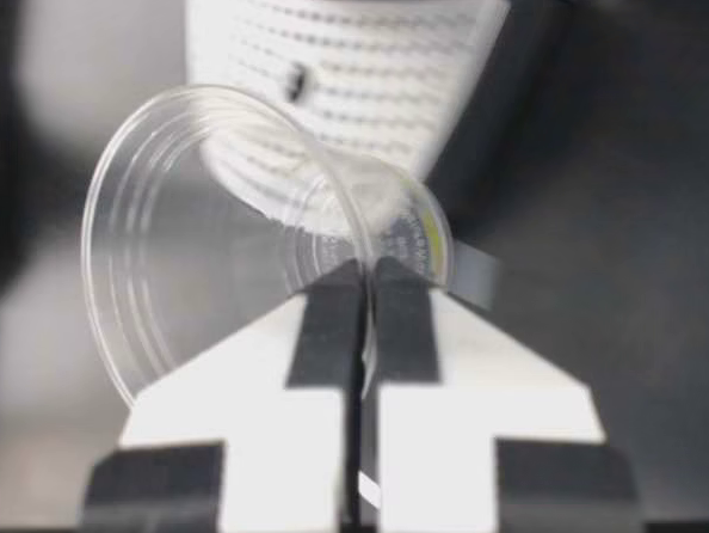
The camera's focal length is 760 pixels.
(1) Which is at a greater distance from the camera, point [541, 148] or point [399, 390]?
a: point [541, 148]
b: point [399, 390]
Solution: a
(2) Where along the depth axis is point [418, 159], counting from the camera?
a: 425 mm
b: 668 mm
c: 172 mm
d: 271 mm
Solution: d
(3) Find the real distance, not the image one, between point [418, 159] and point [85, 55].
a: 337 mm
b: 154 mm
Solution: a
